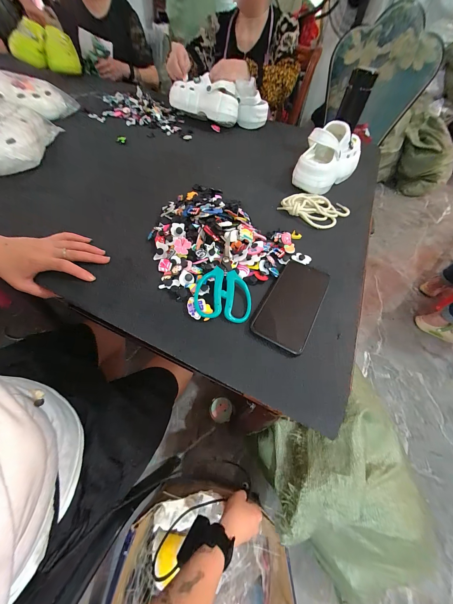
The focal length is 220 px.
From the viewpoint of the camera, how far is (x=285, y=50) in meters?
0.90

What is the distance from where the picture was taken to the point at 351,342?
1.032 ft

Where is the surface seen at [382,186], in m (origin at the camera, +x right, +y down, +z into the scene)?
(1.576, -1.161, 2.222)

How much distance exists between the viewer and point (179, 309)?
0.32 meters

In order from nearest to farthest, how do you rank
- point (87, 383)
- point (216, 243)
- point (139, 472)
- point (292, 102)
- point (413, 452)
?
point (216, 243) < point (139, 472) < point (87, 383) < point (413, 452) < point (292, 102)

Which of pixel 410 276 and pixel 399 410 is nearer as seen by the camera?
pixel 399 410

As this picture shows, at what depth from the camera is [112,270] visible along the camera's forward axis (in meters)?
0.36

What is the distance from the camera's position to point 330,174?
51.2 centimetres

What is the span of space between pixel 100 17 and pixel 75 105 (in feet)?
3.24

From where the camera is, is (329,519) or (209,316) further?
(329,519)

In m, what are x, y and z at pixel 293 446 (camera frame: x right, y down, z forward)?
(0.156, 0.337, 0.513)

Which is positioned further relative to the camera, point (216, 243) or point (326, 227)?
point (326, 227)

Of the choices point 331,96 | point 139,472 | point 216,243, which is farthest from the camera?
point 331,96

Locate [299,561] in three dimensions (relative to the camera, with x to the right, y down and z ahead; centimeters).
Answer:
(23.6, 84.0, 71.5)

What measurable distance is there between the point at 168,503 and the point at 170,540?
0.236 feet

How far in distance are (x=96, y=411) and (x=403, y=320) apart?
1.59 metres

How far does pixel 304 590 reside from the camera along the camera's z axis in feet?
2.24

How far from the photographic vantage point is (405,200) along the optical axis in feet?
7.07

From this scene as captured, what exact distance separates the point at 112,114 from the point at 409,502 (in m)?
1.38

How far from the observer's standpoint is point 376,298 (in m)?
1.37

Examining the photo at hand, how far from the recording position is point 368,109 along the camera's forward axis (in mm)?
1207

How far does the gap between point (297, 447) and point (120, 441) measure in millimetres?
381

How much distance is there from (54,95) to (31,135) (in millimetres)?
371
